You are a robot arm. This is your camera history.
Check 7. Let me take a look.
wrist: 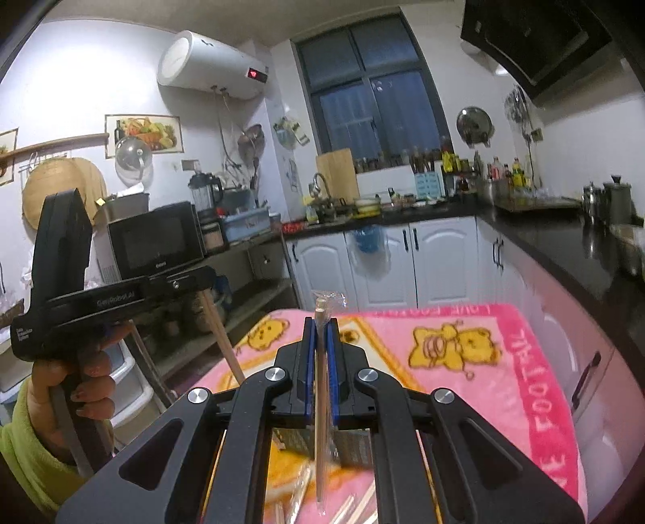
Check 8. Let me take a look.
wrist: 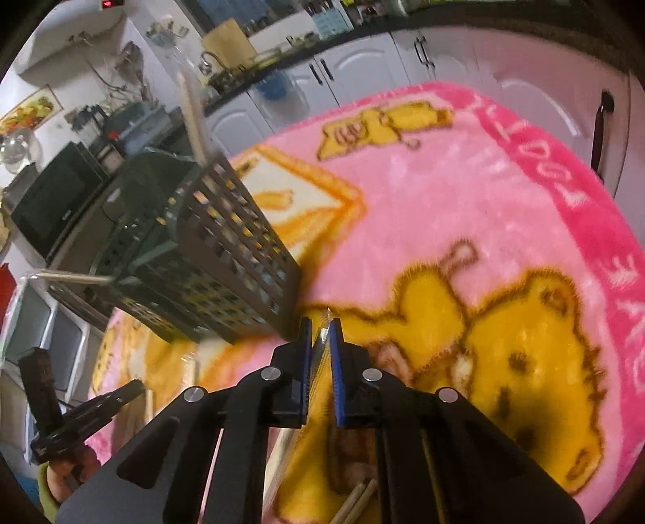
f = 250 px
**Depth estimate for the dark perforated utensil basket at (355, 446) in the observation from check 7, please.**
It's about 0.25 m away.

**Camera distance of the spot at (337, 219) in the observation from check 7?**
The camera is 1.73 m from the spot at (337, 219) in the observation from check 7.

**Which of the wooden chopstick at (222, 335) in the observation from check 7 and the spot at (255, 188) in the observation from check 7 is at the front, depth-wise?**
The wooden chopstick at (222, 335) in the observation from check 7 is closer.

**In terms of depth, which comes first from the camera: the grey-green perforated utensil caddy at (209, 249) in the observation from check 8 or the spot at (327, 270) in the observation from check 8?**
The grey-green perforated utensil caddy at (209, 249) in the observation from check 8, I think.

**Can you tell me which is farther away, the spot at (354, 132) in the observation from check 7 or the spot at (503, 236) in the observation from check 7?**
Probably the spot at (354, 132) in the observation from check 7.

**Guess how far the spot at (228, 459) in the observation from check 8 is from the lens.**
Somewhere near 0.04 m.

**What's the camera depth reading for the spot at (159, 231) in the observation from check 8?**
It's 0.15 m away.

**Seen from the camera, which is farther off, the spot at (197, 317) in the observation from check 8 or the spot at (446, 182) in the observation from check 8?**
Probably the spot at (446, 182) in the observation from check 8.

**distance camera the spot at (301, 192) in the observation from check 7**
2.14 m or so.

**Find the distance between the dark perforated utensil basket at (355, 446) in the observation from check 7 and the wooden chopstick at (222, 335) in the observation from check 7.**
Just about 0.22 m.

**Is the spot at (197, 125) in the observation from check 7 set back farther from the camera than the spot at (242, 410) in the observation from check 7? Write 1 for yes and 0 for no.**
1

